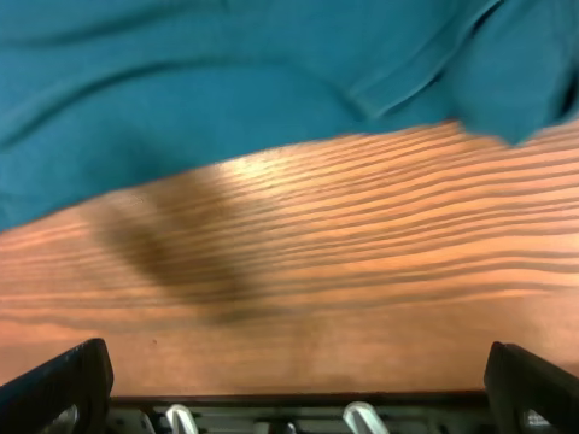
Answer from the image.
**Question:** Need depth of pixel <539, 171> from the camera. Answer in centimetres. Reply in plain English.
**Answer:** Relative to the camera, pixel <539, 171> sits at a depth of 24.9 centimetres.

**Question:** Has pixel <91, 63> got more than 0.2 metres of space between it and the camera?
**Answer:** Yes.

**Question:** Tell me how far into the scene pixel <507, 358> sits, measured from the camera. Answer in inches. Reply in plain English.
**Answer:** From where the picture was taken, pixel <507, 358> is about 3.3 inches away.

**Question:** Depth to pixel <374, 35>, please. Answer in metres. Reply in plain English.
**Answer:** The camera sees pixel <374, 35> at a depth of 0.252 metres.

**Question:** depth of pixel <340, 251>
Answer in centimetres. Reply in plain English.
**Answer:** The depth of pixel <340, 251> is 31.7 centimetres.

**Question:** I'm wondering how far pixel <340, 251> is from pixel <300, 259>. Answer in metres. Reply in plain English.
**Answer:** Pixel <340, 251> lies at a distance from pixel <300, 259> of about 0.036 metres.

